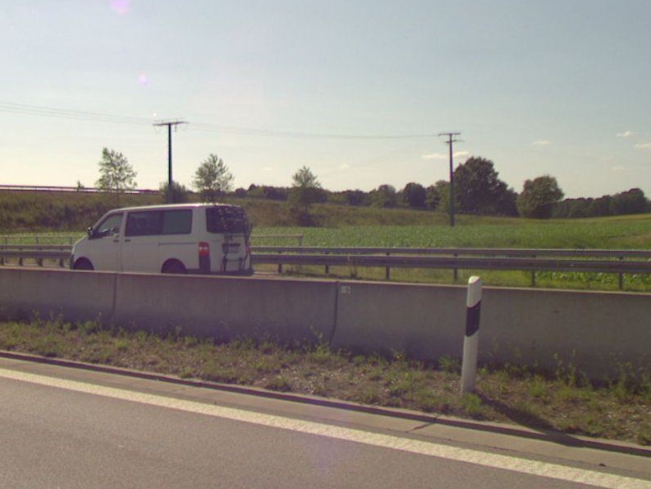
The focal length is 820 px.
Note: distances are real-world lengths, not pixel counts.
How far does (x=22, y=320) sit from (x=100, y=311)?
1.53 metres

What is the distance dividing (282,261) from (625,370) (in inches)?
379

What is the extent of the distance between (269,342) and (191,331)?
4.20ft

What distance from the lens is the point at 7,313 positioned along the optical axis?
11941 millimetres

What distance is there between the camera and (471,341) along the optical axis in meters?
7.23

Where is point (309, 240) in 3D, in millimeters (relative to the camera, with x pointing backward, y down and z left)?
(-15897, -88, 334)

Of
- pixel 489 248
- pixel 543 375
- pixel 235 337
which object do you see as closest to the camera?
pixel 543 375

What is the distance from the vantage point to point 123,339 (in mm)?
9969

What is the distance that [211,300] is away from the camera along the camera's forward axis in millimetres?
9987

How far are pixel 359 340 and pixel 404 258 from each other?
1423 centimetres

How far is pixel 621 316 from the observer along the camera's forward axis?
25.1ft

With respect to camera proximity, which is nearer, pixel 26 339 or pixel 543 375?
pixel 543 375

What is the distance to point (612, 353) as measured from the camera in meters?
7.56

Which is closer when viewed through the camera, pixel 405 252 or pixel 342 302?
pixel 342 302

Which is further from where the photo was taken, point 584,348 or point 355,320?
point 355,320

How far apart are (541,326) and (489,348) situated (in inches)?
19.4

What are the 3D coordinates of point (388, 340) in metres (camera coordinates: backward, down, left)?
(-8.66, 0.95, -0.62)

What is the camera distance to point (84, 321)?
11008 millimetres

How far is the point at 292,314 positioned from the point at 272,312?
0.90 feet

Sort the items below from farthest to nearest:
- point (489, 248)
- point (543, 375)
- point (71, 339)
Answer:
point (489, 248) > point (71, 339) > point (543, 375)

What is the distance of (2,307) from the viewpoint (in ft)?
39.7

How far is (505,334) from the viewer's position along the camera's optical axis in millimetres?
8114

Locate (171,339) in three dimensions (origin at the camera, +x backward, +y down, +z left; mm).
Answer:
(-9846, 1133, 1874)
